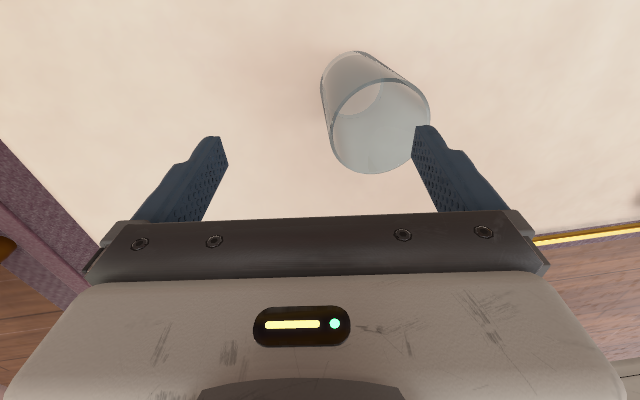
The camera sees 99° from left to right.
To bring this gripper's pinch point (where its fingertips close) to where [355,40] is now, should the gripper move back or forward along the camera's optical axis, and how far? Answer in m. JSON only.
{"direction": "forward", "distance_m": 0.101}

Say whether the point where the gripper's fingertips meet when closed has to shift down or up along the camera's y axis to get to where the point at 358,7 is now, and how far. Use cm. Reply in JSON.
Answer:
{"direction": "up", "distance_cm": 14.1}

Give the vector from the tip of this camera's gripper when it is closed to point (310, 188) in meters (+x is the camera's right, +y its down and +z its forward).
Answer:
(-0.011, 0.016, 0.207)

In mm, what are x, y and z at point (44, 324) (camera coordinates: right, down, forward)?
(-1277, 577, 1268)

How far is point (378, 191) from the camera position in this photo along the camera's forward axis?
383 mm

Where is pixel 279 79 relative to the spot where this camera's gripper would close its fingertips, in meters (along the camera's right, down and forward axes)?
(-0.040, -0.091, 0.116)

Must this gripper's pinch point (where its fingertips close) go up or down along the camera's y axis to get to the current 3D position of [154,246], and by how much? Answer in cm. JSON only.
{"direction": "down", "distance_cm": 4.4}

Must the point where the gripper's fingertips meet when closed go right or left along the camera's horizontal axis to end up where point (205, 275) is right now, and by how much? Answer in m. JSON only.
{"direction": "left", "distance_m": 0.026}

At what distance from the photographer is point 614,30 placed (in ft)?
0.920

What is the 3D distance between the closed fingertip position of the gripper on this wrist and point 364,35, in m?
0.166

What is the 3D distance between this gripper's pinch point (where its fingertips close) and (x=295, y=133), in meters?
0.164

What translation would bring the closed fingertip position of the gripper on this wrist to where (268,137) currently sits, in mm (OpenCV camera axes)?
(-58, -41, 155)

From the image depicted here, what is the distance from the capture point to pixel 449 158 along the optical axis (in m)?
0.122

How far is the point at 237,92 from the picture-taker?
281 mm

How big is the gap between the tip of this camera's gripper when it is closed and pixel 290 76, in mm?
151

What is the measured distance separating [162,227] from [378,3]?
26.7 centimetres

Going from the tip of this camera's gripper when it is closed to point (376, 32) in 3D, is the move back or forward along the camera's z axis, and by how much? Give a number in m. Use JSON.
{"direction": "forward", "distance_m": 0.099}

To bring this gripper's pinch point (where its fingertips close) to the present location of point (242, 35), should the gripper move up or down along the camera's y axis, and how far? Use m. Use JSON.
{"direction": "up", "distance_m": 0.119}

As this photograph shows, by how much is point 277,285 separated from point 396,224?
36 millimetres

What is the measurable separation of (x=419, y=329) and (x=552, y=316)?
26 mm
